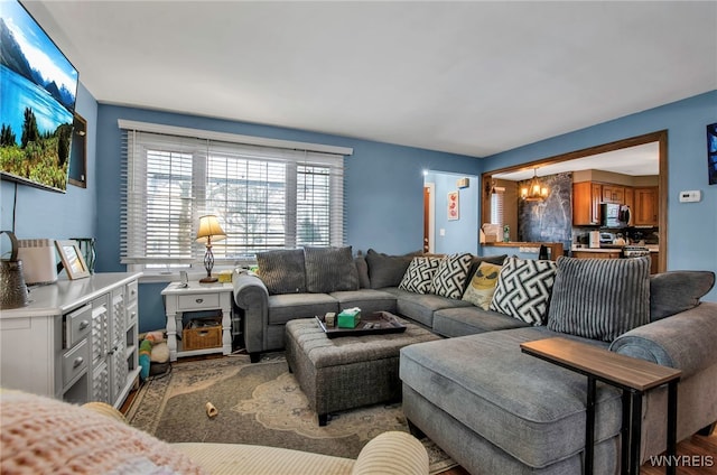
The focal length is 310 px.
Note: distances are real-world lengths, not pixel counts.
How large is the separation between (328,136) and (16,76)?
2.85 meters

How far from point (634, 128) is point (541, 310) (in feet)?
8.03

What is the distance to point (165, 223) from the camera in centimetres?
325

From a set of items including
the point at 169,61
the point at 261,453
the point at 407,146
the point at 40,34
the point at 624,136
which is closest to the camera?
the point at 261,453

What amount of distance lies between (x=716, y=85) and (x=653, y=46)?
3.80 ft

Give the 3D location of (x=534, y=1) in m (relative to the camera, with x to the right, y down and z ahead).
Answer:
(0.95, -1.27, 1.68)

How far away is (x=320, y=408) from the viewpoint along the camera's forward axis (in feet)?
5.83

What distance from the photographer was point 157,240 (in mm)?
3223

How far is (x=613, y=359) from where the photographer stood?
1.18 metres

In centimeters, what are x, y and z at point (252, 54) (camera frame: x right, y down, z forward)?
(-75, -129, 220)

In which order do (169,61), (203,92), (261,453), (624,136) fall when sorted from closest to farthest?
(261,453)
(169,61)
(203,92)
(624,136)

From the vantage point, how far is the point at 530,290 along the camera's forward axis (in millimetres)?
2287

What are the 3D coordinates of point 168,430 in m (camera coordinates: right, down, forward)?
(-1.06, 1.08, 1.74)

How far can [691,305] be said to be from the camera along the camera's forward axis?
1729mm

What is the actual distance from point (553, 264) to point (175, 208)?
3534mm

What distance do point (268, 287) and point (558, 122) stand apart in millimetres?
3618

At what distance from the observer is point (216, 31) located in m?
1.97

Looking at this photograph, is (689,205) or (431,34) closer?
(431,34)

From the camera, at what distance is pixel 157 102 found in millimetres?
2996

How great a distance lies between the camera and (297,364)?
2164mm

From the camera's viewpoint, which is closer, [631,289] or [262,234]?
[631,289]

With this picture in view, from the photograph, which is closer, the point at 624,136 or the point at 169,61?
the point at 169,61

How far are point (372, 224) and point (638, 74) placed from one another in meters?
2.92
